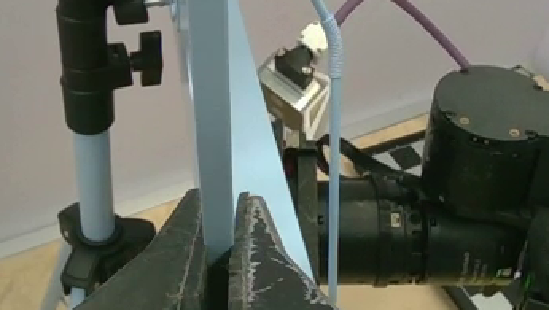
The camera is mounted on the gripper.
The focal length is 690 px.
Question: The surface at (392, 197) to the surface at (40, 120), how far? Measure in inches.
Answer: 17.4 in

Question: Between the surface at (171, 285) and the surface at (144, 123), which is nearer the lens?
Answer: the surface at (171, 285)

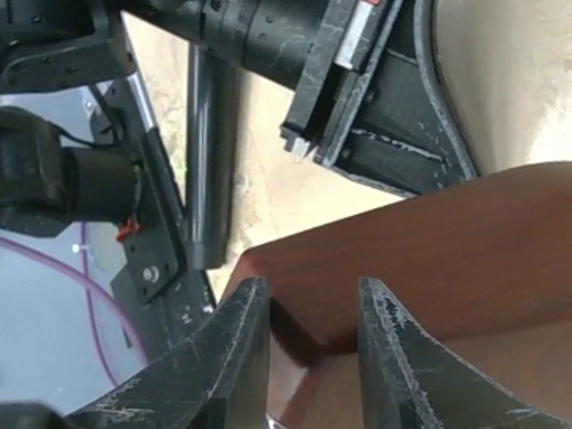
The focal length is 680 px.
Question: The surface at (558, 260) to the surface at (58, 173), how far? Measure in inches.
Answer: 16.3 in

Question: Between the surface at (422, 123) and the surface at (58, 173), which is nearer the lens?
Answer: the surface at (422, 123)

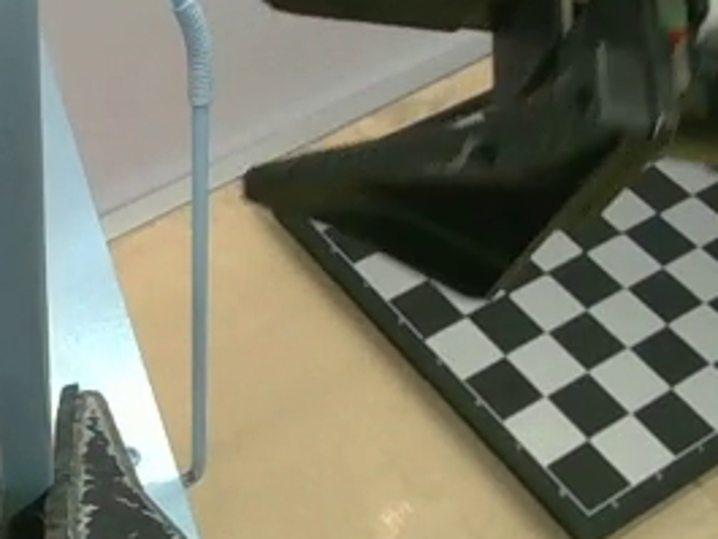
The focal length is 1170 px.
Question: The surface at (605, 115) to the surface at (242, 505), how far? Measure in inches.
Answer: 18.2 in

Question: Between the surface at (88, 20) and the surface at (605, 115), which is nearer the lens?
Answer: the surface at (605, 115)

